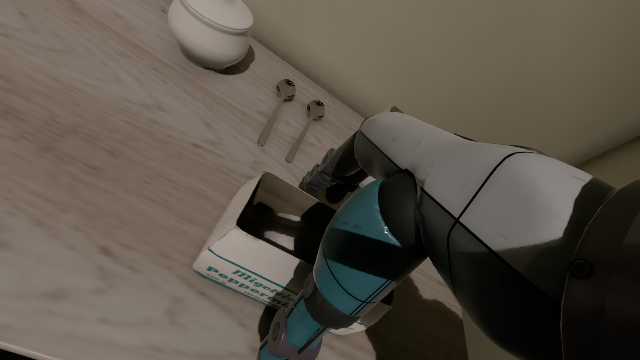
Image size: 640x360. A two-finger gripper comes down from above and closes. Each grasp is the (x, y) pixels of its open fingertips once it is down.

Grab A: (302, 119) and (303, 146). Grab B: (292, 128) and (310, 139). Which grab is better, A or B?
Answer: B

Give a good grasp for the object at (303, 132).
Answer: [[294, 126], [311, 138]]

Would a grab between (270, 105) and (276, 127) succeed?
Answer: No

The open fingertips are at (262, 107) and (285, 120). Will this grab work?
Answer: Yes

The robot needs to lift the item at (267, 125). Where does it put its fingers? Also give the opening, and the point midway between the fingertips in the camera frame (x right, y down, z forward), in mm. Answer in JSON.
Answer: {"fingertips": [[264, 109], [283, 120]], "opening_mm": 28, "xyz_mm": [-59, -84, 346]}

